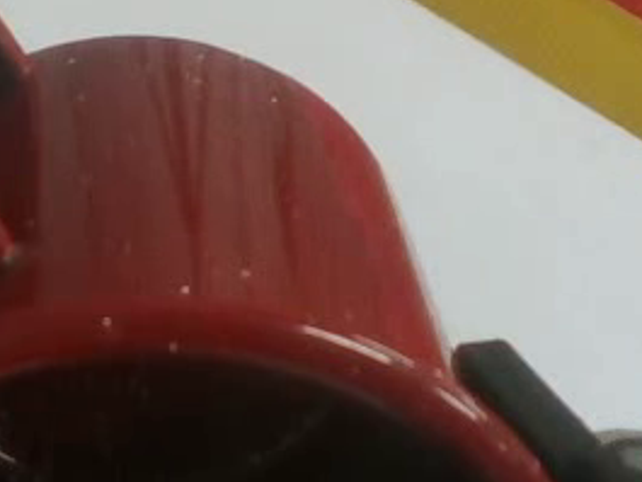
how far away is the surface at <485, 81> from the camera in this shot approximately 541 millimetres
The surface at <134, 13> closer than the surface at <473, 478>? no
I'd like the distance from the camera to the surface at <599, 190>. approximately 525 millimetres
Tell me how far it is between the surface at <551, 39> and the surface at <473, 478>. approximately 751 millimetres
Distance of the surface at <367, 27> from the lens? approximately 531 millimetres
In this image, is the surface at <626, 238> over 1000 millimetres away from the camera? no
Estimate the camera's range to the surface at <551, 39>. approximately 862 millimetres
